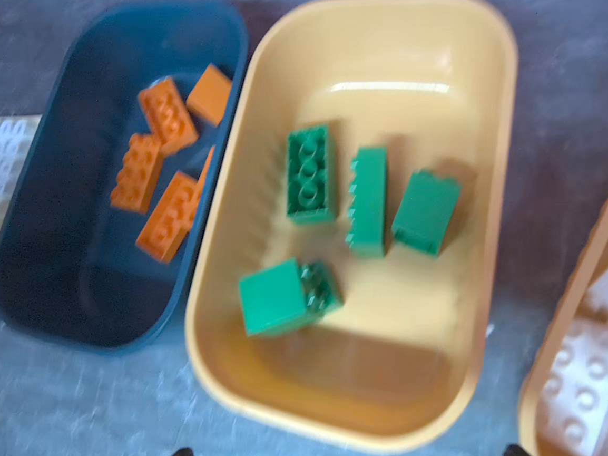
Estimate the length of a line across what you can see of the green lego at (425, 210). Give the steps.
Actual size ≈ 3.1 cm
Endpoints: (401, 202), (450, 220)
Apparent size = √((450 - 401)² + (220 - 202)²) = 52 px
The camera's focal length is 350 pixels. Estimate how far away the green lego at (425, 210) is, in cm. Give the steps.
Distance from the camera = focal length × actual size / apparent size = 350 × 3.1 / 52 = 20.9 cm
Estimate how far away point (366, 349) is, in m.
0.241
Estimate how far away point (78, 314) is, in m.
0.290
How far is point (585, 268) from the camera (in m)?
0.165
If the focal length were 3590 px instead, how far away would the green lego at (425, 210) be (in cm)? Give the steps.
Distance from the camera = focal length × actual size / apparent size = 3590 × 3.1 / 52 = 214.0 cm
